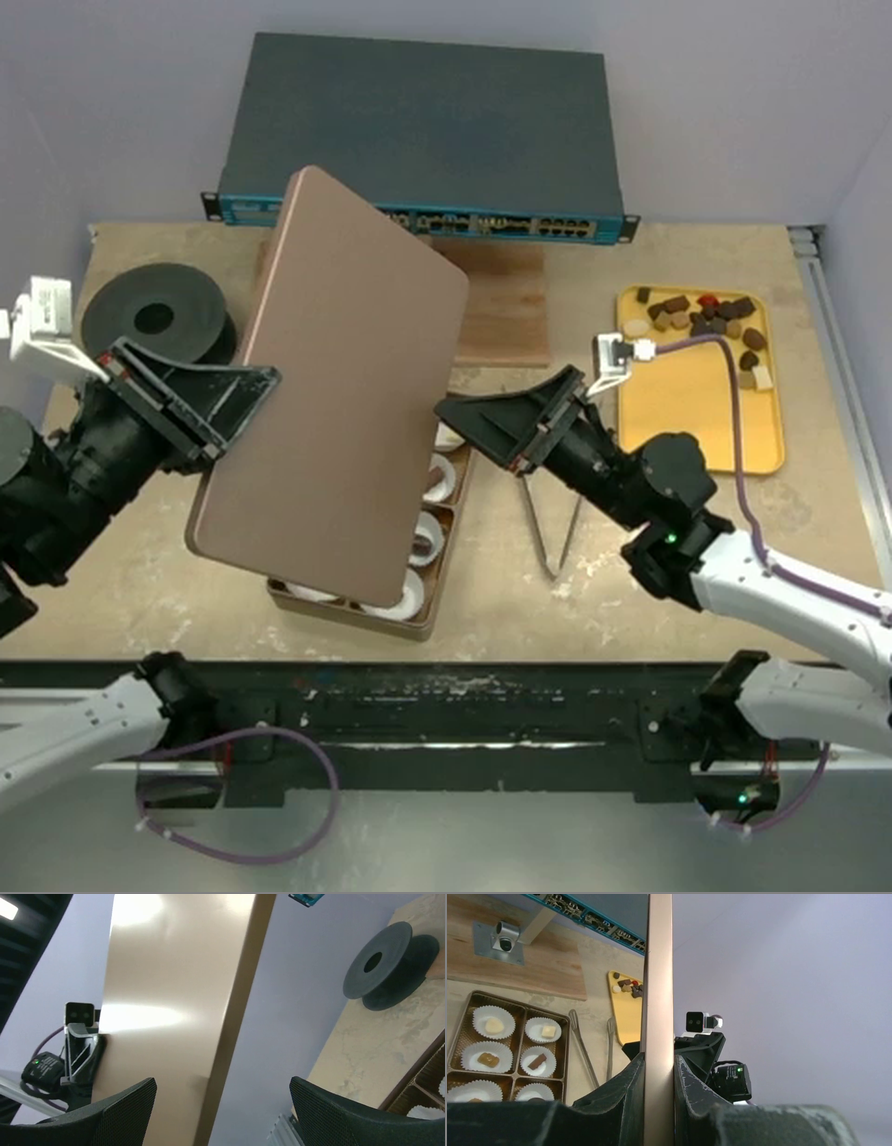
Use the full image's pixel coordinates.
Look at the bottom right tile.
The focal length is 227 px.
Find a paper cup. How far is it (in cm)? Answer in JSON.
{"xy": [478, 1017], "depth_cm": 44.1}
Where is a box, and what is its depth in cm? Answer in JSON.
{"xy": [515, 1000], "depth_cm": 48.4}
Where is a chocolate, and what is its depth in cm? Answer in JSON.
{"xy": [488, 1060], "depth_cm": 43.4}
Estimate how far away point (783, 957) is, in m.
0.792
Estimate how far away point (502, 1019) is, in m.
0.476
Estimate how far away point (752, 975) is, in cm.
85.7
